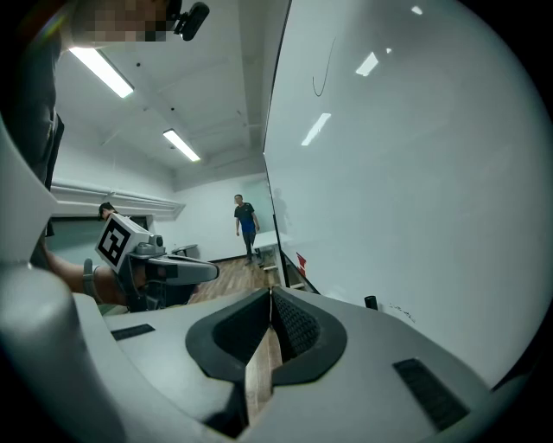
The nearer to the camera, of the spot at pixel (197, 187) and the marker @ (371, 303), is the marker @ (371, 303).
The spot at pixel (188, 137) appears at a camera distance of 238.4 centimeters.
distance from the spot at pixel (197, 187) to the marker @ (371, 303) is roughly 428.3 centimeters
